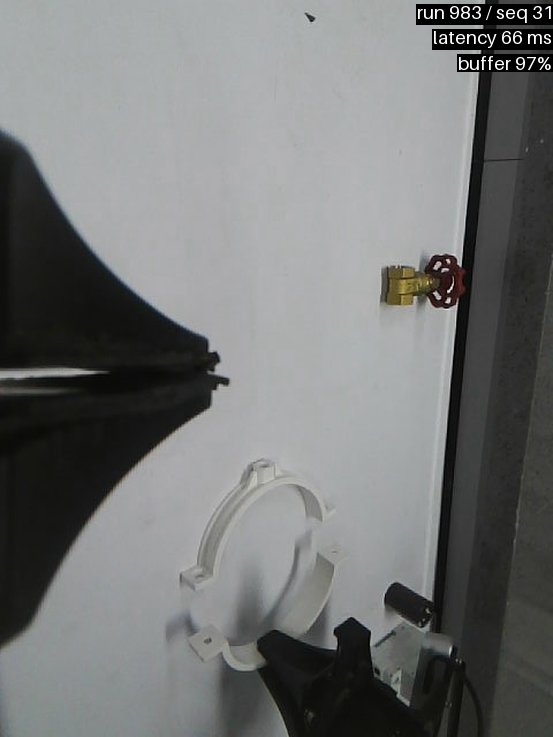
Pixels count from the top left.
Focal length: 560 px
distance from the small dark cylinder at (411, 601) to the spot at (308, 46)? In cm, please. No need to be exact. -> 54 cm.
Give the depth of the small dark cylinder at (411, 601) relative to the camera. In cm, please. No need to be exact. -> 61 cm.
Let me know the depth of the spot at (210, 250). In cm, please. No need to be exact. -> 38 cm.
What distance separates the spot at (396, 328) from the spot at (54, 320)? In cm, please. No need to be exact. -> 50 cm.
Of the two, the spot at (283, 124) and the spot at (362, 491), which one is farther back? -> The spot at (362, 491).
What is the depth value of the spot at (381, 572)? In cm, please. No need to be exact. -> 62 cm.
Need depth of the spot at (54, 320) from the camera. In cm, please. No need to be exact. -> 6 cm.
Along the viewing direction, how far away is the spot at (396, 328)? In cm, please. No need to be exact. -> 55 cm.
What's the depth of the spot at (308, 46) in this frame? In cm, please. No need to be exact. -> 41 cm.
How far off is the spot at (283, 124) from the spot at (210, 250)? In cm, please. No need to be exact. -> 11 cm.
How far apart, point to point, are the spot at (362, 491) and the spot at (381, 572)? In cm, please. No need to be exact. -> 12 cm.
